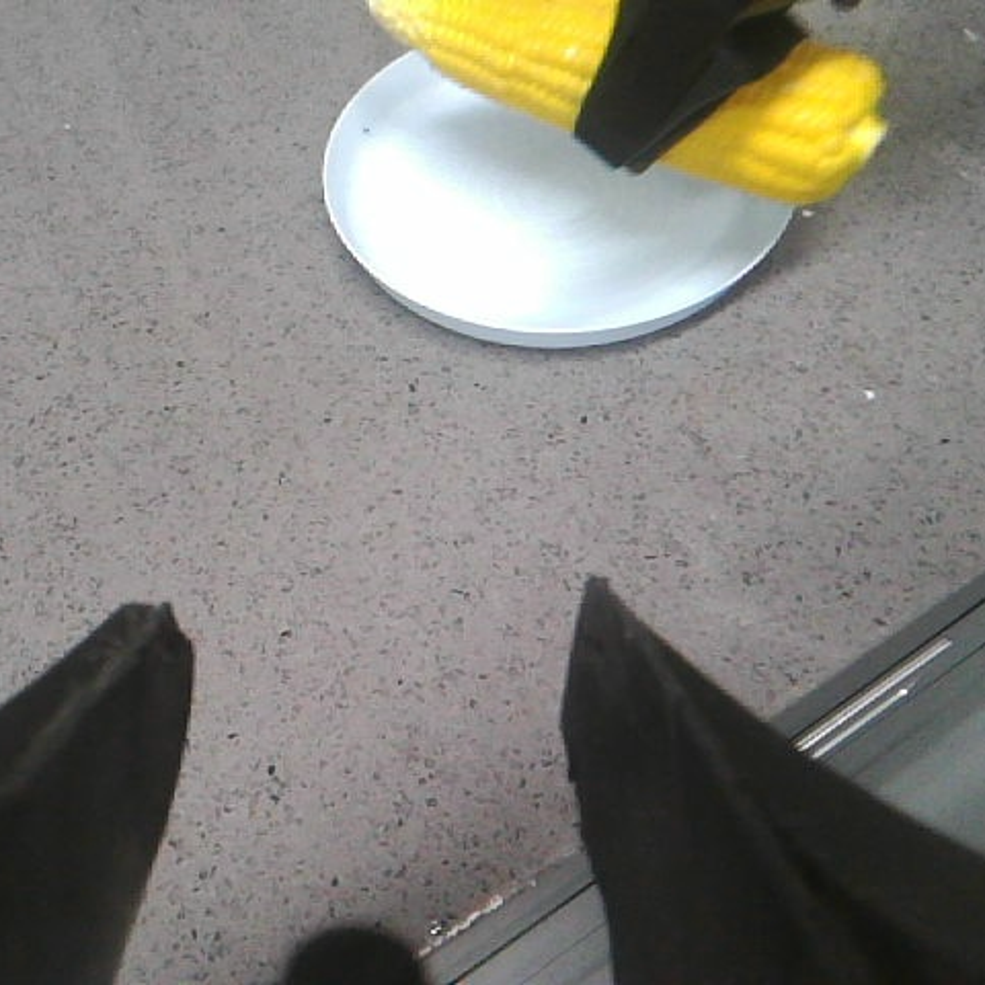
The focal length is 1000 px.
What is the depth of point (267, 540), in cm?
33.3
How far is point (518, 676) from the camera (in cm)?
29.9
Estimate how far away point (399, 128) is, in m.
0.435
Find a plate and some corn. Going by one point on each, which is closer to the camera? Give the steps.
Plate: at (479, 214), depth ≈ 40.4 cm
Corn: at (793, 134), depth ≈ 30.9 cm
Depths: 30.9 < 40.4
Closer to the camera: corn
